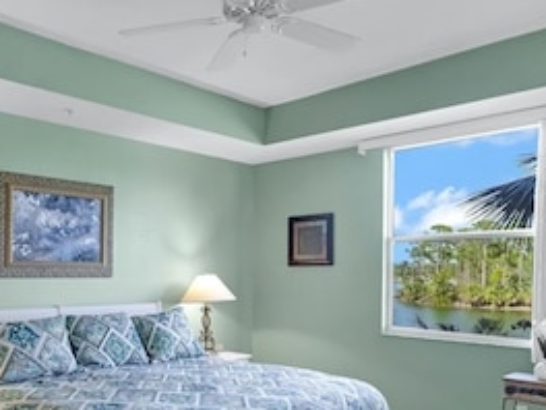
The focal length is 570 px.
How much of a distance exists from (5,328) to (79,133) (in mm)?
1739

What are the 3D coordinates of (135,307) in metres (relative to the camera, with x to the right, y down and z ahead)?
(-1.13, 0.84, 4.46)

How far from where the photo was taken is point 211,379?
10.4 feet

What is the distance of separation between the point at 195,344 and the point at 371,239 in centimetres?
182

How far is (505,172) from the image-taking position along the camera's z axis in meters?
4.57

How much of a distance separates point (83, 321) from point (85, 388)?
829 millimetres

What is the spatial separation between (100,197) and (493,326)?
121 inches

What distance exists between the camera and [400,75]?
4.42 meters

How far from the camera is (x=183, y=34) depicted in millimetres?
3575

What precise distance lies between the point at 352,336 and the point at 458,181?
150cm

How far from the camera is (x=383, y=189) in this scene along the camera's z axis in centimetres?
502

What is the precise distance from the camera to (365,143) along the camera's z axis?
199 inches

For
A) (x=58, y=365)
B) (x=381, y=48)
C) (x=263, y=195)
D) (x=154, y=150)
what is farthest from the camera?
(x=263, y=195)

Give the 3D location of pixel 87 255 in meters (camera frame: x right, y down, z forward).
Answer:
(-1.43, 0.39, 4.19)

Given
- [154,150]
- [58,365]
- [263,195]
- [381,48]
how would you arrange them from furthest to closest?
[263,195], [154,150], [381,48], [58,365]

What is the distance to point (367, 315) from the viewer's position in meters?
4.96

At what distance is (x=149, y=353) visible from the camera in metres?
3.74

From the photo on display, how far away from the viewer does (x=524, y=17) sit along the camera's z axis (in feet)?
12.2

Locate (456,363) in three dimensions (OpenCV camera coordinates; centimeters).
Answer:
(133, 122, 452)

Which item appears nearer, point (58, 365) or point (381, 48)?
point (58, 365)

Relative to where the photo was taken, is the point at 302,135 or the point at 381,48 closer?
the point at 381,48

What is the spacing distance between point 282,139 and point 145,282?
1.67 m

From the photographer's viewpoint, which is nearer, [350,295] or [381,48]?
[381,48]
